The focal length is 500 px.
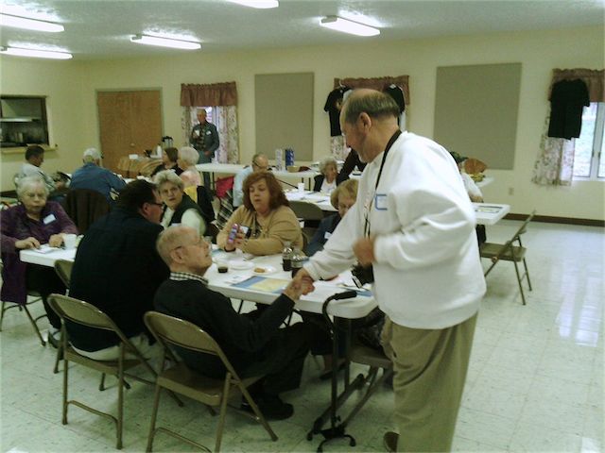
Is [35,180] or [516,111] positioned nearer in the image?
[35,180]

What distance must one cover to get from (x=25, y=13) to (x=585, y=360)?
22.1 ft

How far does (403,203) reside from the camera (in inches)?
63.1

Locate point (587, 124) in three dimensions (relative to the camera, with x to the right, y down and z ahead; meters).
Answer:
(4.09, -1.47, 7.23)

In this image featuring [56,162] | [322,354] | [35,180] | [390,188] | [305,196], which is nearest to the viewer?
[390,188]

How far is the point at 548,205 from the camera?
7.50 metres

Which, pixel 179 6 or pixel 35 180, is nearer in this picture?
pixel 35 180

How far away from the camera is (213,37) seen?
788 centimetres

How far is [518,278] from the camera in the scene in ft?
13.4

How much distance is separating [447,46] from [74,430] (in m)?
7.29

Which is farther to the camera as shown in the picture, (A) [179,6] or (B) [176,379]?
(A) [179,6]

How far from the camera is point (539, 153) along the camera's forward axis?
7.40 meters

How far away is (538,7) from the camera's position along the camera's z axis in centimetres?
569

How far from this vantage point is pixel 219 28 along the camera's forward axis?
7.12 m

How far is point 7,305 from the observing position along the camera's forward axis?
411cm

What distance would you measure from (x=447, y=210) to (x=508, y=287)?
3.30 metres

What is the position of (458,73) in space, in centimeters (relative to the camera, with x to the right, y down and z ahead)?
(238, -235, 769)

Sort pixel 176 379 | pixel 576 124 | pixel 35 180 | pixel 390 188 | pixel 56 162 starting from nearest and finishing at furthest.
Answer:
pixel 390 188 → pixel 176 379 → pixel 35 180 → pixel 576 124 → pixel 56 162

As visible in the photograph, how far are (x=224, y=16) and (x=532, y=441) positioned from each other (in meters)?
5.68

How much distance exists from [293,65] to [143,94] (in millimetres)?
3712

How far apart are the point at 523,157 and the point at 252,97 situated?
16.1 feet

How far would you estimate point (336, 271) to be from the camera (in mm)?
2182

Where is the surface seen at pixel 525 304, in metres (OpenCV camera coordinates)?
(1.80, 0.63, 4.07)
